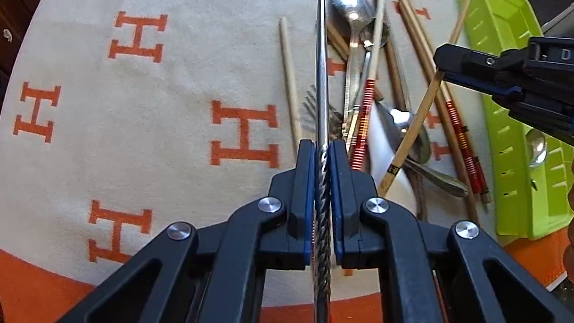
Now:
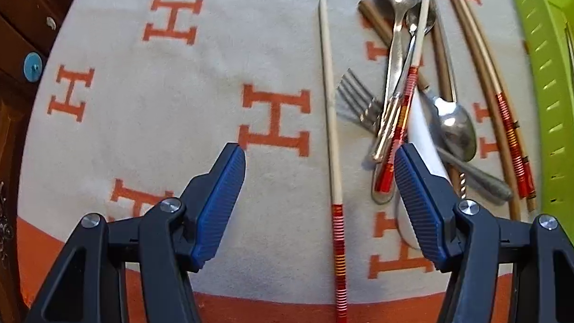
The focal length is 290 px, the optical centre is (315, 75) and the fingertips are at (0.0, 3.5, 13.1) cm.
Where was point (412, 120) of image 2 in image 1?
[371, 129]
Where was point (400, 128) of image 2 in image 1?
[361, 137]
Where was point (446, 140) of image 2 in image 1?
[403, 146]
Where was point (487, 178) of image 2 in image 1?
[442, 177]
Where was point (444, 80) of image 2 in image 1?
[397, 92]
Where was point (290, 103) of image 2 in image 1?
[258, 118]
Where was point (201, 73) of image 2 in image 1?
[170, 90]
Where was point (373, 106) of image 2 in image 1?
[333, 117]
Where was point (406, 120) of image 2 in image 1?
[366, 129]
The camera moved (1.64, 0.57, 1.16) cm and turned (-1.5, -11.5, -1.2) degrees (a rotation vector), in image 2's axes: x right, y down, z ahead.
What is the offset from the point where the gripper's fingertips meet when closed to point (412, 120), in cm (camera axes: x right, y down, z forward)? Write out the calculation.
Same point in image 1: (371, 129)
Lens distortion: too large to triangulate
Depth by eye: about 18.6 cm
Right of the camera: about 6.5 cm
Down from the camera: about 3.0 cm
From the fingertips = (right, down, depth) - fingertips = (6.5, 3.0, 18.6) - (0.0, 3.5, 13.1) = (6.5, -0.5, 5.5) cm
If I closed now, would that point be between the fingertips? no
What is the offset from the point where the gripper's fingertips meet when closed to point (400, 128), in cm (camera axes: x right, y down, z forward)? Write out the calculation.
Same point in image 1: (361, 137)
Lens distortion: too large to triangulate
Depth by eye: about 18.0 cm
Right of the camera: about 5.5 cm
Down from the camera: about 3.4 cm
From the fingertips = (right, down, depth) - fingertips = (5.5, 3.4, 18.0) - (0.0, 3.5, 13.1) = (5.5, -0.1, 4.9) cm
If I closed now, would that point be between the fingertips? no
